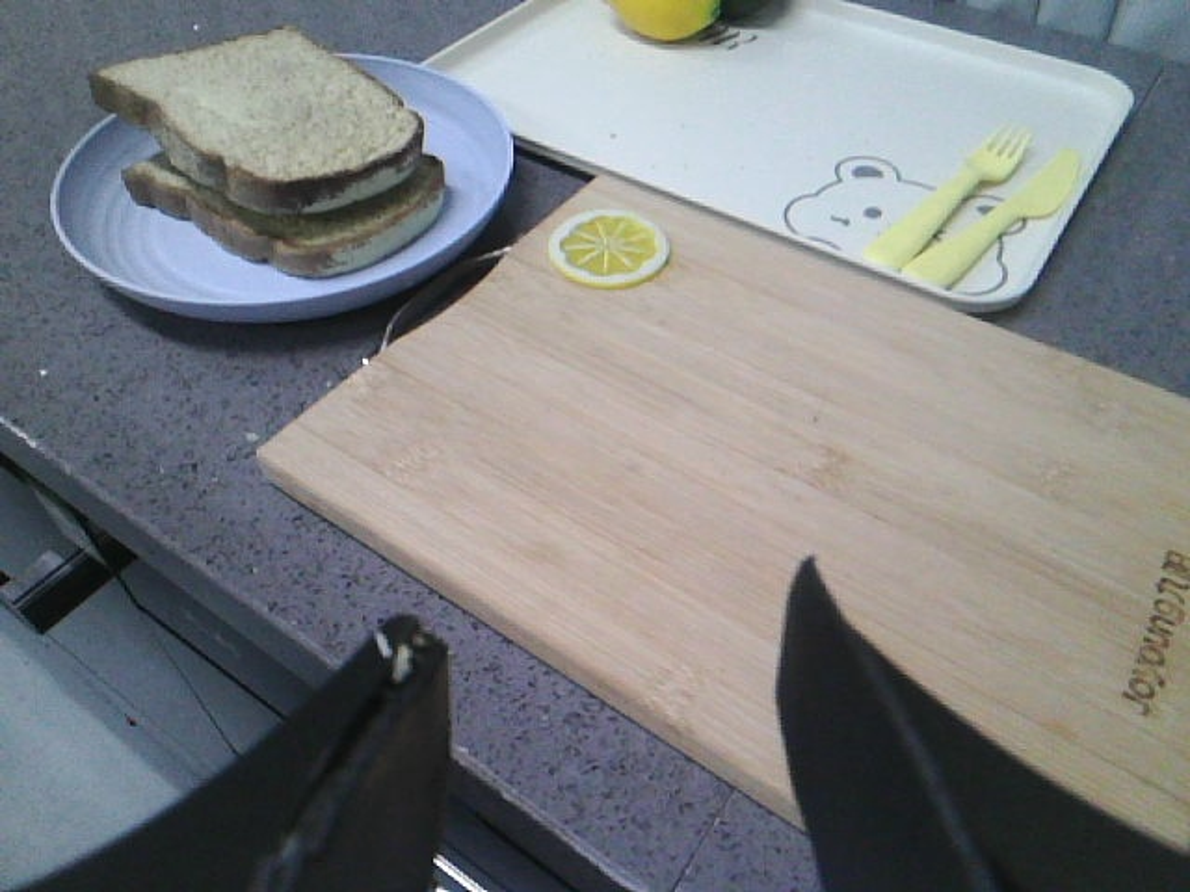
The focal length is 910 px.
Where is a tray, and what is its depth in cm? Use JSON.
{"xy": [807, 125], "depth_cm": 55.1}
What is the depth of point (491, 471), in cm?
34.9
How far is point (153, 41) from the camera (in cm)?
62.8
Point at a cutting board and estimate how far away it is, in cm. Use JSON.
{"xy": [608, 469], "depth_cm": 35.0}
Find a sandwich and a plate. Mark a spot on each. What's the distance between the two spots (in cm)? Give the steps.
Sandwich: pixel (294, 162), depth ≈ 42.0 cm
Plate: pixel (151, 255), depth ≈ 45.7 cm
Gap in the image plane ≈ 9.0 cm
Depth gap = 45.7 - 42.0 = 3.7 cm
Total distance = sqrt(gap in the image plane^2 + depth gap^2) = sqrt(9.0^2 + 3.7^2) = 9.7 cm
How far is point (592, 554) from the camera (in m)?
0.324
